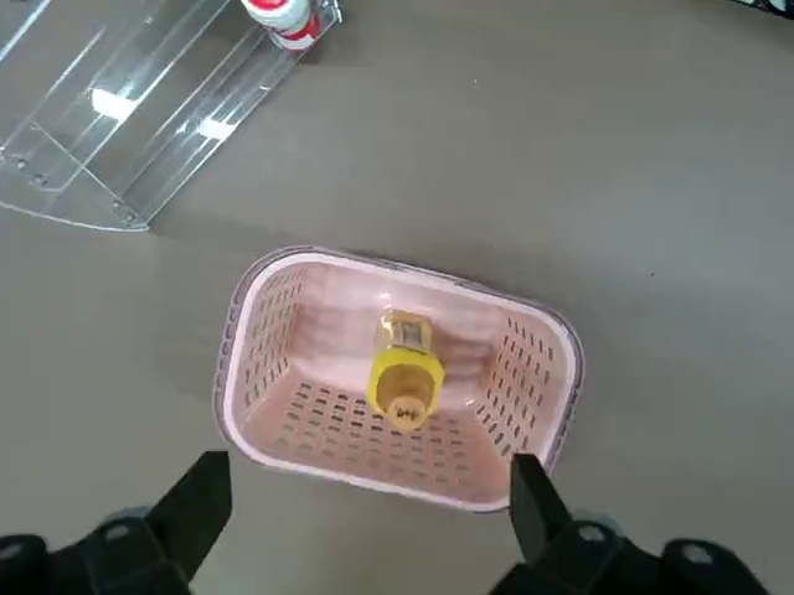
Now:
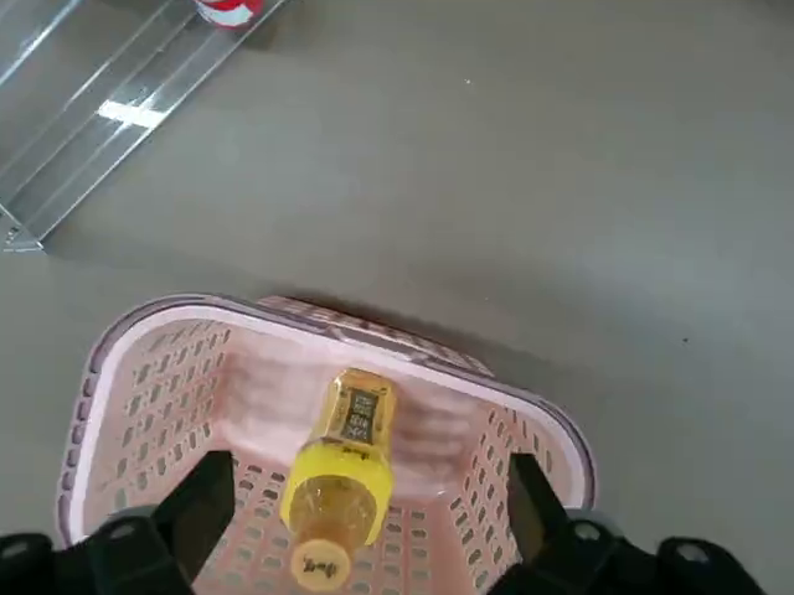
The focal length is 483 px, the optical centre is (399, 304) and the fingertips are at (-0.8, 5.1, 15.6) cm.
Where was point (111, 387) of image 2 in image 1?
[250, 312]
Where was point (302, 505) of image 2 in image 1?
[387, 381]
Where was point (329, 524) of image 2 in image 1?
[409, 388]
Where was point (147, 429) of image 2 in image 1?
[259, 351]
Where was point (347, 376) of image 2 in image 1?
[394, 314]
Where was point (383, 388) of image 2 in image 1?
[421, 321]
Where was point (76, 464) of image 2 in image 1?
[226, 368]
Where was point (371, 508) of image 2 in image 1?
[432, 385]
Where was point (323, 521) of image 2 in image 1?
[405, 386]
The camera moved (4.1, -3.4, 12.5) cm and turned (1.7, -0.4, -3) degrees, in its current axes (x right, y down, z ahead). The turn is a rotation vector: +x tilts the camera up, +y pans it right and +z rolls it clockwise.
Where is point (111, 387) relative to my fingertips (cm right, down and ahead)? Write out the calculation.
In image 1: (250, 312)
Lens distortion: small
With the camera's turn undone = (250, 312) rotated by (-1.7, 0.4, 3) degrees = (253, 319)
Disparity in x = 253 - 111 = 142 px
Pixels from centre = 253 - 399 = -146 px
Depth = (focal length * move right - pixels from centre * move ahead) / disparity = (483 * 4.1 - (-146) * 12.5) / 142 = (1980.3 - (-1825)) / 142 = 3805.3 / 142 = 26.8 cm
Right of the camera ~ -16.2 cm
Down from the camera ~ 4.7 cm
From the fingertips = (right, down, depth) - fingertips = (-16.2, 4.7, 26.8) - (-0.8, 5.1, 15.6) = (-15.4, -0.4, 11.2) cm
Between the fingers? no
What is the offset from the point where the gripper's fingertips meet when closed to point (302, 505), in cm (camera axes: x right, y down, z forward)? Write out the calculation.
In image 1: (387, 381)
Lens distortion: small
With the camera's turn undone = (387, 381) rotated by (-1.7, 0.4, 3) degrees = (386, 395)
Disparity in y = 395 - 505 = -110 px
Pixels from centre = 395 - 304 = 91 px
Depth = (focal length * move down - pixels from centre * move ahead) / disparity = (483 * (-3.4) - 91 * 12.5) / (-110) = (-1642.2 - 1137.5) / (-110) = -2779.7 / (-110) = 25.3 cm
Right of the camera = (x - centre x) * depth / focal length = (302 - 399) * 25.3 / 483 = -5.1 cm
Down from the camera = (y - centre y) * depth / focal length = (505 - 304) * 25.3 / 483 = 10.5 cm
From the fingertips = (right, down, depth) - fingertips = (-5.1, 10.5, 25.3) - (-0.8, 5.1, 15.6) = (-4.3, 5.4, 9.7) cm
Between the fingers? no
